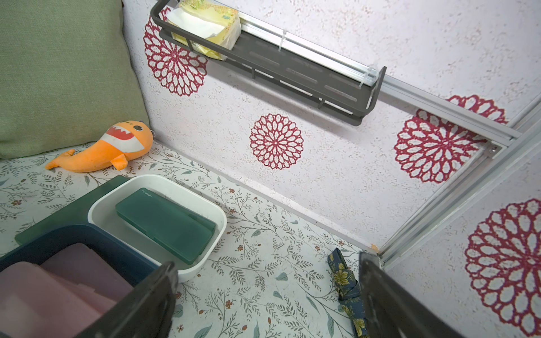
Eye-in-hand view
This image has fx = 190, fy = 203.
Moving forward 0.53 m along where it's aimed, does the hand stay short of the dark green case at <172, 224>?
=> No.
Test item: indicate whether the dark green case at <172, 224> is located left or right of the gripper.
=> Left.
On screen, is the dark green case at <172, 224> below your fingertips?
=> No.
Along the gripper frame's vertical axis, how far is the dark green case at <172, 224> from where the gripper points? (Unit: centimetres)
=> 19.8 cm down.
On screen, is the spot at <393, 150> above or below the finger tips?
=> Above.
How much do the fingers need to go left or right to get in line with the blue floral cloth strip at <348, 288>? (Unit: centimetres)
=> 17.9 cm to the right.
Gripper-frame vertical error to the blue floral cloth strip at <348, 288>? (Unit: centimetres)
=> 33.5 cm down.
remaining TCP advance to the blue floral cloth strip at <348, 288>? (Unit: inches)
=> 8.1 in.
